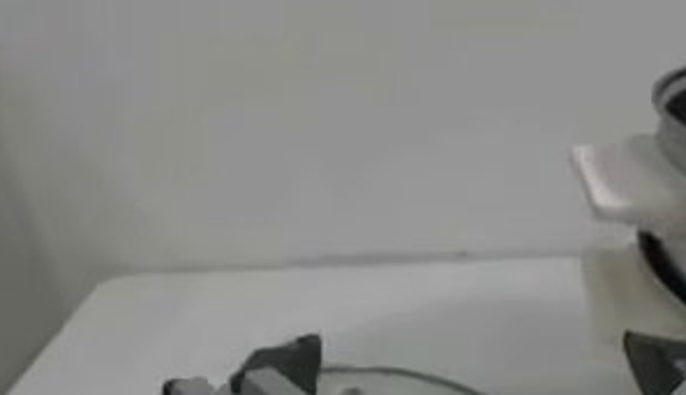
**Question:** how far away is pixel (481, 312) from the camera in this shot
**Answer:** around 60.8cm

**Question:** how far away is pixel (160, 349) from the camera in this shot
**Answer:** around 60.0cm

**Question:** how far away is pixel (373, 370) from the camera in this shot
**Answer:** around 54.1cm

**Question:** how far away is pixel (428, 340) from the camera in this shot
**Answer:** around 57.5cm

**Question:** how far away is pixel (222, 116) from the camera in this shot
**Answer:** around 68.3cm

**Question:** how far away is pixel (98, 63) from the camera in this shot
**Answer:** around 67.8cm

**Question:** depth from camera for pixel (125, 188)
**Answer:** around 71.7cm

